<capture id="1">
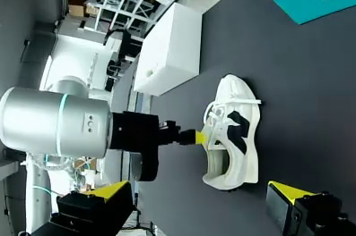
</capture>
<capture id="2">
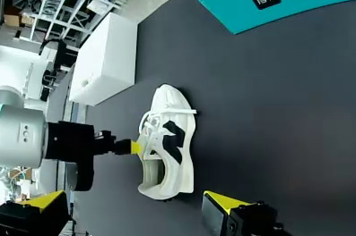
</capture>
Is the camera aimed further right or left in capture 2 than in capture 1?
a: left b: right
b: right
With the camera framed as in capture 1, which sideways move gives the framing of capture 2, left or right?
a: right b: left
a: right
